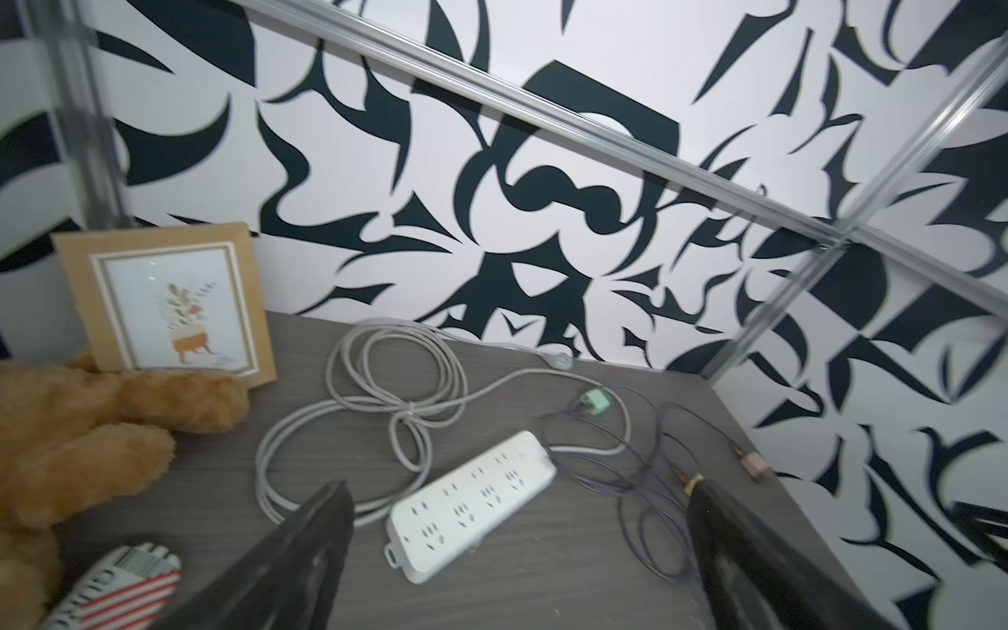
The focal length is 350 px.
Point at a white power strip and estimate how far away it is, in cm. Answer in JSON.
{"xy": [442, 519], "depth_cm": 39.1}
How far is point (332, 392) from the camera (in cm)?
46.9
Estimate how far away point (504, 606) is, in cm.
38.0
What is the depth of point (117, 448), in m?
0.289
